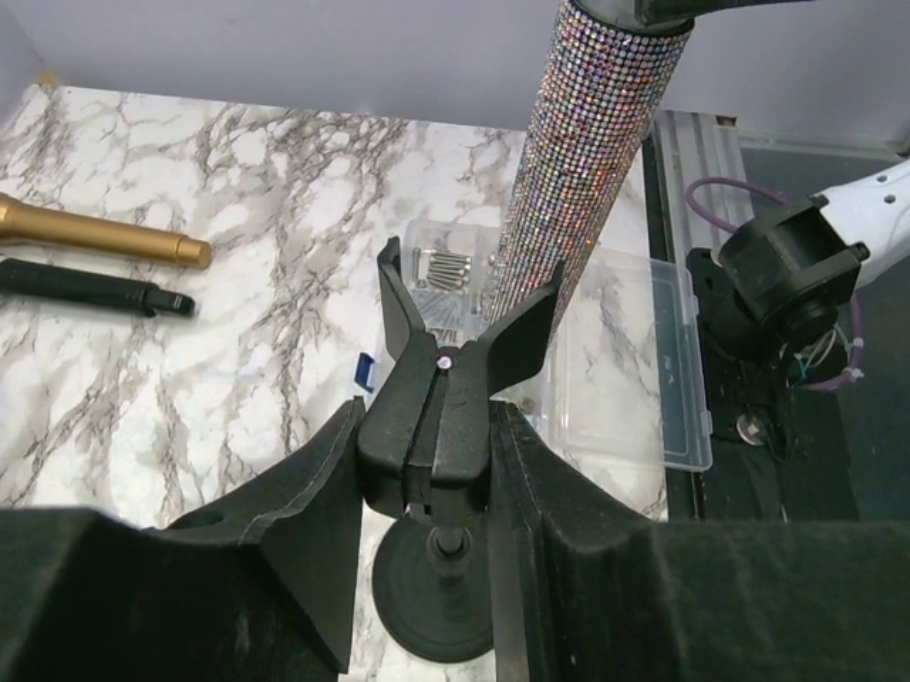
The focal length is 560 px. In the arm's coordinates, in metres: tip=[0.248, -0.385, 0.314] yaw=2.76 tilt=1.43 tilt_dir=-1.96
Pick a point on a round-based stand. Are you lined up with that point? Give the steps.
Round-based stand: at (424, 586)
Spot straight below the gripper: (434, 417)
Offset right in the image: about -0.015 m
Offset up in the image: about -0.001 m
Image right, in the arm's axes = (cos(yaw), sin(yaw)) = (cos(2.76), sin(2.76)) = (-0.928, 0.372)
Image up, in the arm's axes = (-sin(yaw), cos(yaw)) = (-0.372, -0.928)
Move = offset right * image right + offset up * image up = -0.015 * (-0.928, 0.372) + (-0.001) * (-0.372, -0.928) = (0.014, -0.005) m
Target = tip + move = (0.248, -0.385) + (0.014, -0.005) = (0.262, -0.390) m
Distance to move = sqrt(0.014^2 + (-0.005)^2) = 0.015 m
Lined up (within 0.02 m)? 0.015 < 0.02, so yes
